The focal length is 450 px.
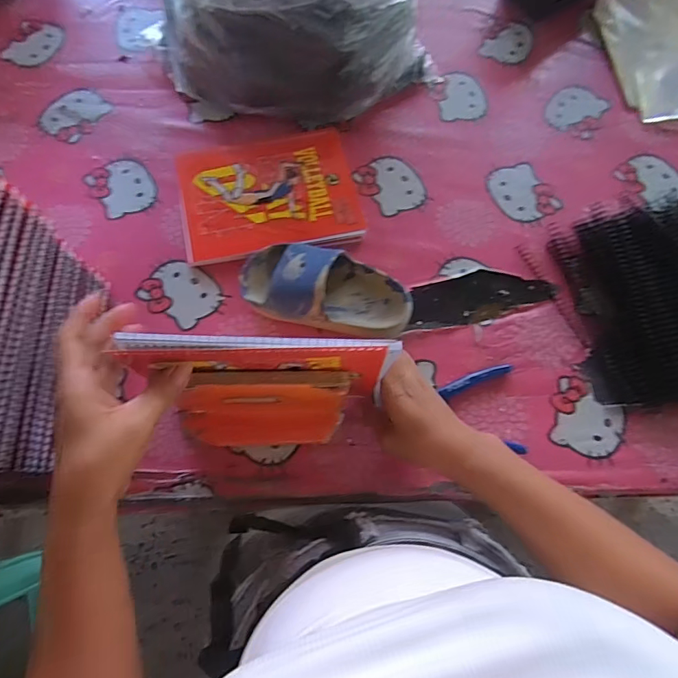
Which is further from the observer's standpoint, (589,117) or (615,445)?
(589,117)

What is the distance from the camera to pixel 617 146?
594 millimetres

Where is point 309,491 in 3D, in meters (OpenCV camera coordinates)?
(-0.029, 0.147, 0.431)

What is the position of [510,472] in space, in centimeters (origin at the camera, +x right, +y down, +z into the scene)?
(13.2, 10.4, 36.1)

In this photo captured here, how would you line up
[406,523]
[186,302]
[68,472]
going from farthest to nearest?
[186,302] → [406,523] → [68,472]

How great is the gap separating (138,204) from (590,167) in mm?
548

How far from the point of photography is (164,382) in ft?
1.029

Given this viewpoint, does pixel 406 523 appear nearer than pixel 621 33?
Yes

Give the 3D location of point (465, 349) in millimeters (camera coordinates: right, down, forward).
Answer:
(132, 12, 490)

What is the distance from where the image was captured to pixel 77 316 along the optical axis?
30.4cm

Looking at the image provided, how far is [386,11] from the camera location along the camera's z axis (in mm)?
504

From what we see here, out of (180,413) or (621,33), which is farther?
(621,33)

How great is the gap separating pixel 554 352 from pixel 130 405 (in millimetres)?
418

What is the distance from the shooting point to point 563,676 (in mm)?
172

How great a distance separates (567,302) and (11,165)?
66.1cm

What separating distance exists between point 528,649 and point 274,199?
466 millimetres

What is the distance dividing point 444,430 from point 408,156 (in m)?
0.356

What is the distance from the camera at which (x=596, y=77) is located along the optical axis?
2.087 ft

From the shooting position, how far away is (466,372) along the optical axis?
1.577 feet

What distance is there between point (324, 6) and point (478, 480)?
47.5 cm

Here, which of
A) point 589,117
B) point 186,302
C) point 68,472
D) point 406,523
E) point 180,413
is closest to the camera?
point 68,472

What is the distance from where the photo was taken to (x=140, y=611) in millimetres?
1127

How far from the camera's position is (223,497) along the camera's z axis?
42.2cm
